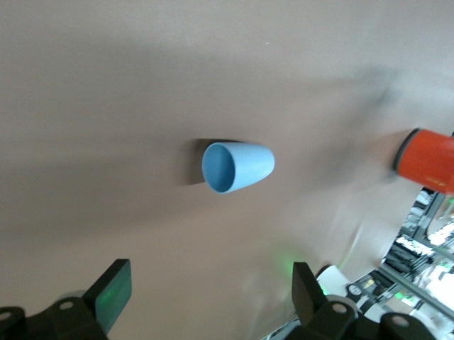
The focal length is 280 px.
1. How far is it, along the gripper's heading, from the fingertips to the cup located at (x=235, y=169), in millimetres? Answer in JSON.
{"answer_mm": 235}
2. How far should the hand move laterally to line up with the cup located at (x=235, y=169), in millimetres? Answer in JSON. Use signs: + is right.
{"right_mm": 19}
